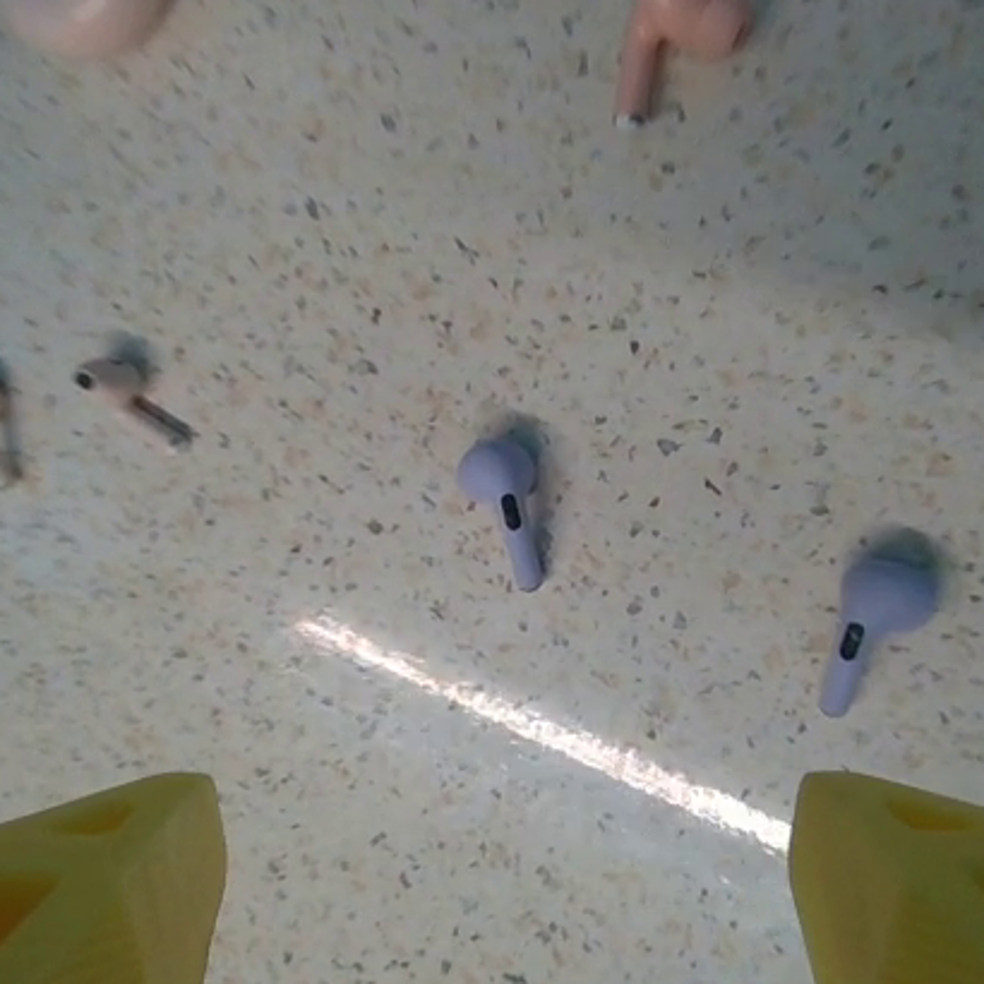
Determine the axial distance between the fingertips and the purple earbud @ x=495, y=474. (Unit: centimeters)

10.4

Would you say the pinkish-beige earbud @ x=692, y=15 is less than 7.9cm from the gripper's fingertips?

No.

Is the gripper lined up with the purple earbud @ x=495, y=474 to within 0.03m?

Yes.

